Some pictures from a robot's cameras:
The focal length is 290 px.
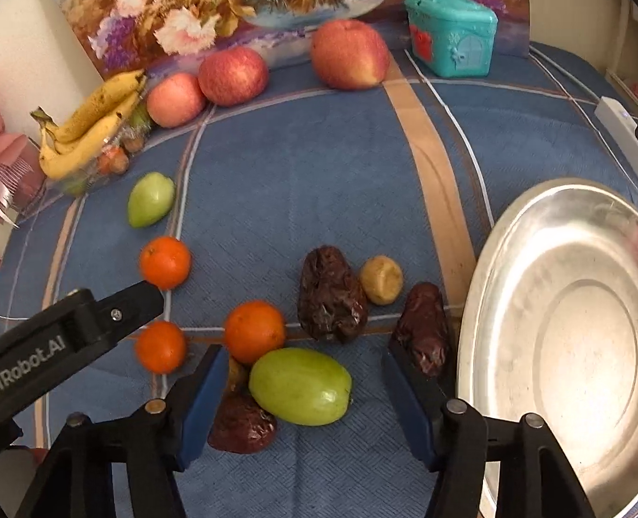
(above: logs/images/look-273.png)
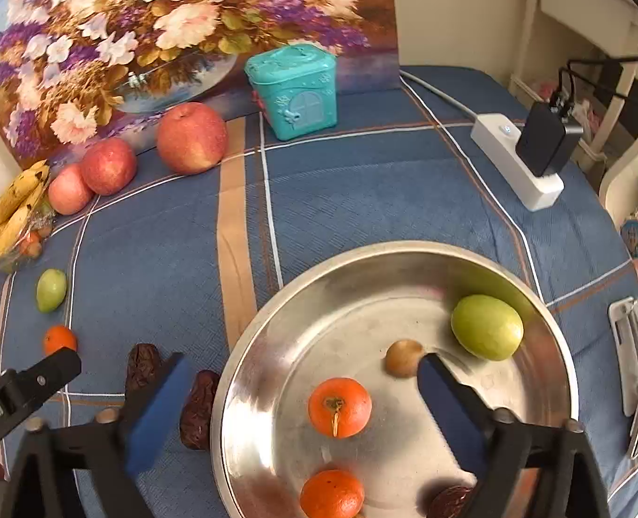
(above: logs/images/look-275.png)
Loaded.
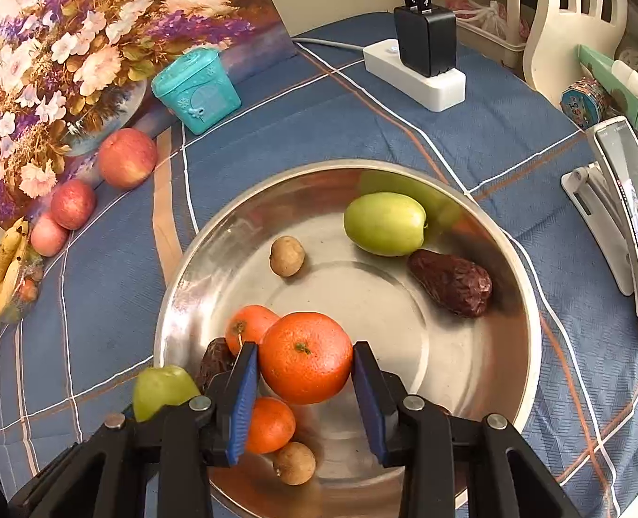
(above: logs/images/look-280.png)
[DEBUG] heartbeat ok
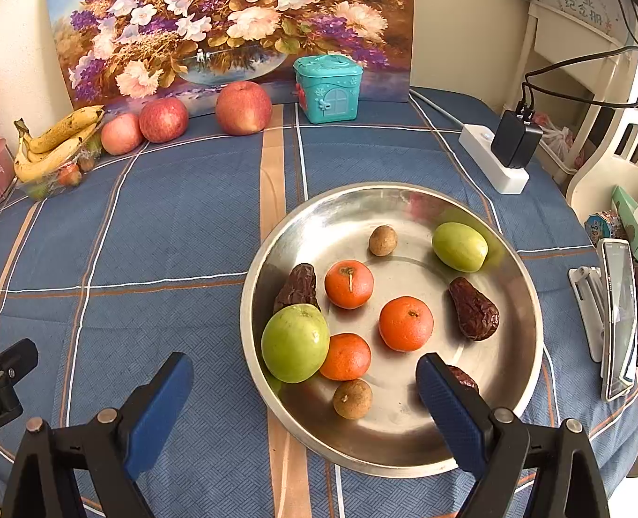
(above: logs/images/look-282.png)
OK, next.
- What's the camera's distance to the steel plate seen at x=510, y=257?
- 213 mm
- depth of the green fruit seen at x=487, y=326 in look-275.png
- 148 mm
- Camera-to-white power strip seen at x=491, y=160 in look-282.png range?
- 304 mm
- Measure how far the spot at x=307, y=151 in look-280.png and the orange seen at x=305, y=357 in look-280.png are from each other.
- 182 mm
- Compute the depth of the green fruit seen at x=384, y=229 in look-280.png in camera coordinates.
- 159 mm
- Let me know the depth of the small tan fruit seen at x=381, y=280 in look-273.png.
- 150 mm
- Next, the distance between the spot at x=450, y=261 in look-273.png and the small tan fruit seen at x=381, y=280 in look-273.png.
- 50 mm
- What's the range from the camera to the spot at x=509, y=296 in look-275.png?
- 162 mm
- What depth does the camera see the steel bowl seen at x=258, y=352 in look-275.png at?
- 163 mm
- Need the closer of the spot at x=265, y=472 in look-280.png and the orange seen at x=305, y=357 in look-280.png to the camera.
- the orange seen at x=305, y=357 in look-280.png
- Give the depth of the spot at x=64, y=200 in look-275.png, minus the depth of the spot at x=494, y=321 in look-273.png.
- 127 mm
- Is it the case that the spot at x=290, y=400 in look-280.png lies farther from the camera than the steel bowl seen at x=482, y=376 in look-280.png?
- nope
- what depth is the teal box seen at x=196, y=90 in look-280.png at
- 257 mm
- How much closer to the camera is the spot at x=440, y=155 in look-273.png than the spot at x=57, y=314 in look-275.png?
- 31 mm
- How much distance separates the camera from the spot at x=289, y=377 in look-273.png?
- 125 mm
